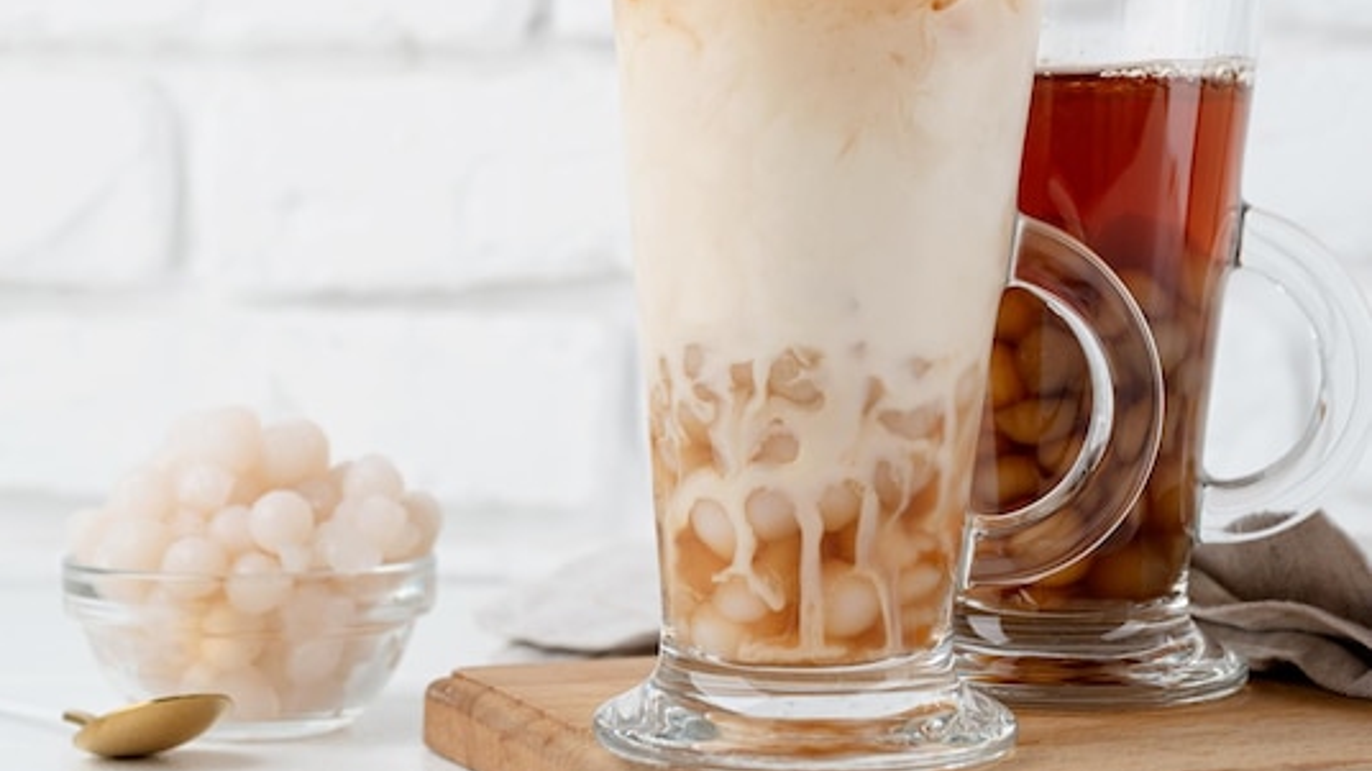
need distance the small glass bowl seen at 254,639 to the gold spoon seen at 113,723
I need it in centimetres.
Just about 4.0 centimeters.
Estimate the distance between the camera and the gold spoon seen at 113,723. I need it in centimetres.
Approximately 71.5 centimeters.
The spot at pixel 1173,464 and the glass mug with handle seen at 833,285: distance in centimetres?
Around 11.5 centimeters.
